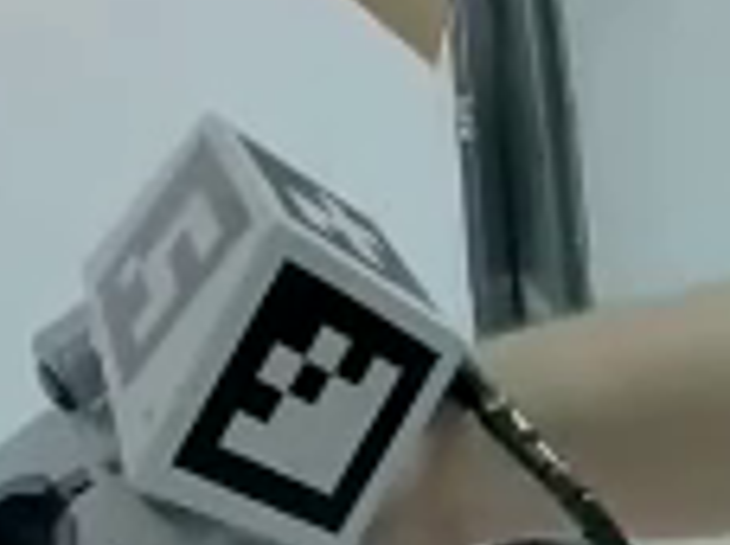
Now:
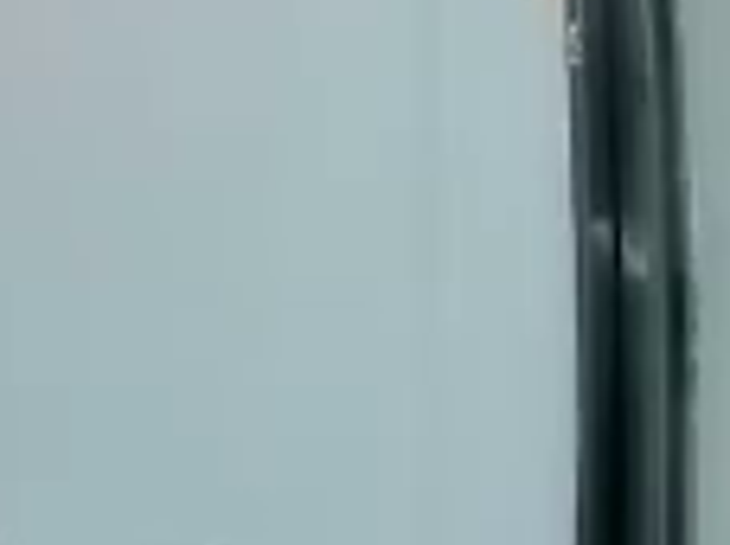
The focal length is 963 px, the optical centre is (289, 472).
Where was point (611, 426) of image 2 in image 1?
hidden
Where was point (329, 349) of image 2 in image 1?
hidden
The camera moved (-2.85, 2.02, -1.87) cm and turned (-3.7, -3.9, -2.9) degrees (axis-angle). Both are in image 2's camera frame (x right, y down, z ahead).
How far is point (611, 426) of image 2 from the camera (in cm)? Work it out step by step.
In image 1: hidden, so can't triangulate
Depth by eye ≈ 85.2 cm
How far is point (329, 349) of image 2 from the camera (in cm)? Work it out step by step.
In image 1: hidden, so can't triangulate
Depth by eye ≈ 52.5 cm
